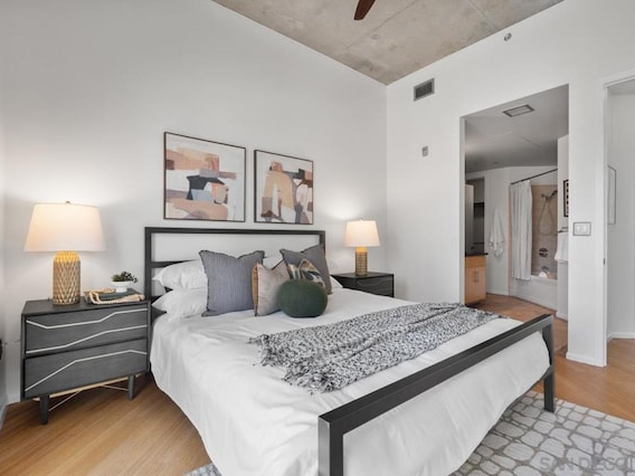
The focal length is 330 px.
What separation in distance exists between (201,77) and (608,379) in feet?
13.4

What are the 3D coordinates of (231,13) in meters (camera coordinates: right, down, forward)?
(-0.80, -2.10, 3.08)

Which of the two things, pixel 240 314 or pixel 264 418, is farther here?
pixel 240 314

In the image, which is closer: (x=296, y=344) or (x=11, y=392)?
(x=296, y=344)

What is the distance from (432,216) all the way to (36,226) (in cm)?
369

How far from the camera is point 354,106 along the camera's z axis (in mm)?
4131

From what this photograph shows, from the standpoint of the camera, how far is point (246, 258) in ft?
8.33

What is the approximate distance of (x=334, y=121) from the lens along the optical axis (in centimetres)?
392

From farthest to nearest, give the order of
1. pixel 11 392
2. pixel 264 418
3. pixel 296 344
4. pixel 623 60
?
pixel 623 60, pixel 11 392, pixel 296 344, pixel 264 418

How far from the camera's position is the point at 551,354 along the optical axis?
1989mm

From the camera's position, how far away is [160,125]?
2659mm

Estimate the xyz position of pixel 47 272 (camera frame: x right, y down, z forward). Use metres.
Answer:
(-1.83, 0.23, 2.22)

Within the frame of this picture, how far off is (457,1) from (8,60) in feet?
11.4

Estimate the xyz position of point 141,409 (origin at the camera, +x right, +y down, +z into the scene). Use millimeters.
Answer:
(-1115, 1086, 2076)

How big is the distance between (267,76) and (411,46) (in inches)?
64.2

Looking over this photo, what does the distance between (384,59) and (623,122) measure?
8.58 feet

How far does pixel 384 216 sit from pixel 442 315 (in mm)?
2580

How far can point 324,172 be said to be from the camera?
3.81m

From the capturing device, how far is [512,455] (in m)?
1.62

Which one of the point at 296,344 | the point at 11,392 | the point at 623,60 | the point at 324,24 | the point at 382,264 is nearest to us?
the point at 296,344

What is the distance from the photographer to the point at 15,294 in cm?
213

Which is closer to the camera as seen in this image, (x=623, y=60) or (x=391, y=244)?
(x=623, y=60)

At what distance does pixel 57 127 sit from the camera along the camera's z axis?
2.25 metres
